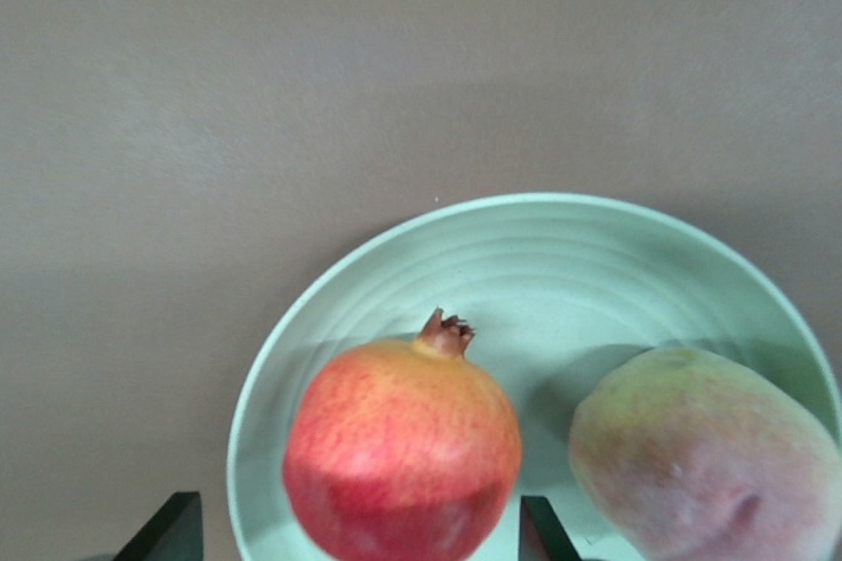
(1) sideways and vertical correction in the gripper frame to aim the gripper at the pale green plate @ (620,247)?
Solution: 89 mm to the right, 79 mm up.
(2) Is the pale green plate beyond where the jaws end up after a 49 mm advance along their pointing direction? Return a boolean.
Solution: False
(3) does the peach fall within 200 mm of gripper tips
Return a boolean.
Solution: True
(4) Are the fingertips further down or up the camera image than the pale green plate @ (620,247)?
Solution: Down.
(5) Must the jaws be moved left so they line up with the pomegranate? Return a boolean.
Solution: False
